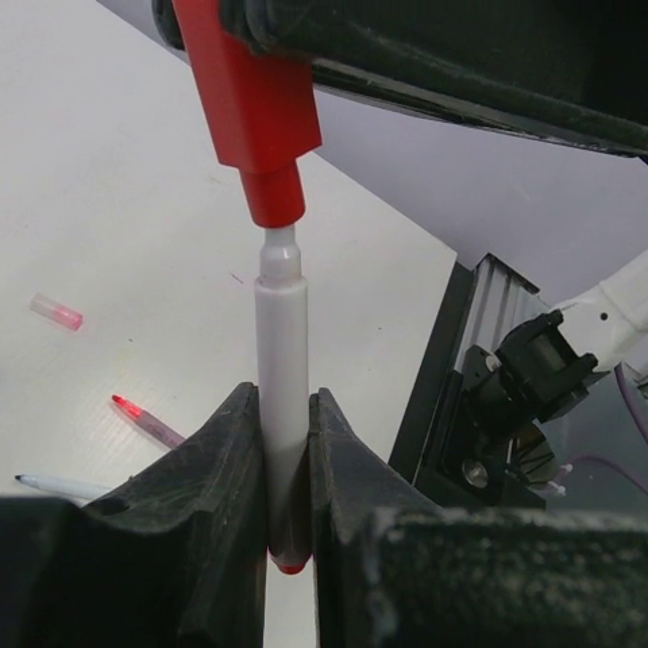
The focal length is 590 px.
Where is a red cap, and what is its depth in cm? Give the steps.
Position in the image: (255, 88)
Opposite edges: (206, 120), (313, 89)
Size in pixels = √((313 - 206)² + (120 - 89)²) = 111 px
Physical size ≈ 1.6 cm
Distance from the camera = focal length · physical size / size in pixels = 590 · 1.6 / 111 = 8.5 cm
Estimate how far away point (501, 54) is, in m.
0.093
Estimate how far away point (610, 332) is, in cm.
48.7
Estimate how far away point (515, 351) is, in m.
0.534
